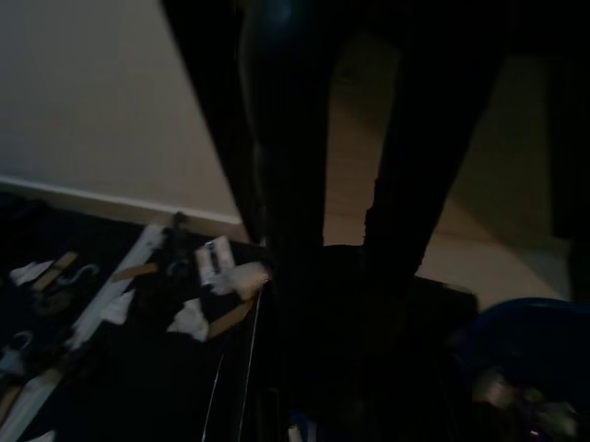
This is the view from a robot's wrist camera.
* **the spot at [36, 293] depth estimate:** 39.8 in
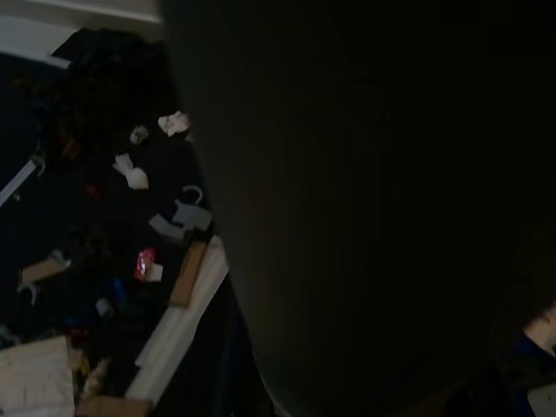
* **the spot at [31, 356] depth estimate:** 32.3 in
